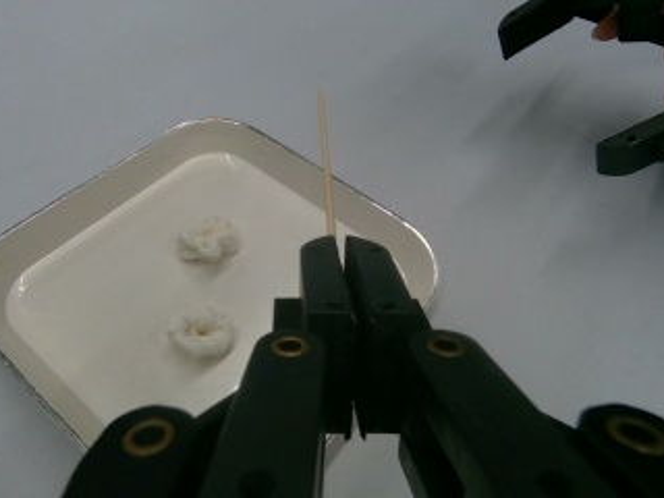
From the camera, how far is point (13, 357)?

Roughly 149 mm

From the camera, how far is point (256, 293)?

Roughly 194 mm

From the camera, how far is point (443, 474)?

Roughly 67 mm

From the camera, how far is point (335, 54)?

Roughly 321 mm

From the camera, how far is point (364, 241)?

Roughly 105 mm

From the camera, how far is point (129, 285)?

Roughly 186 mm

